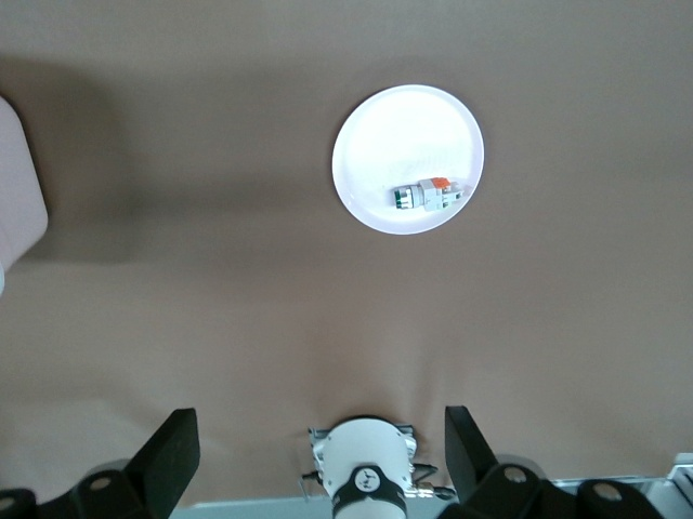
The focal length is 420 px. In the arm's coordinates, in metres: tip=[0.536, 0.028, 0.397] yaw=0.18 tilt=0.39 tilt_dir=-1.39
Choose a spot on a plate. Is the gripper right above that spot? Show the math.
Plate: at (413, 134)
Where the gripper would land: (336, 155)
Gap right in the image ≈ 0.092 m
Gap up in the image ≈ 0.021 m
Image right, in the arm's axes = (cos(yaw), sin(yaw)) = (cos(0.18), sin(0.18)) = (0.984, 0.179)
Image up, in the arm's axes = (-sin(yaw), cos(yaw)) = (-0.179, 0.984)
Move = gap right × image right + gap up × image up = 0.092 × (0.984, 0.179) + 0.021 × (-0.179, 0.984) = (0.087, 0.037) m
Goal = tip + move = (0.536, 0.028) + (0.087, 0.037) = (0.623, 0.065) m
Distance to move = √(0.087² + 0.037²) = 0.095 m
Lined up (within 0.02 m)? 0.095 ≥ 0.02, so no
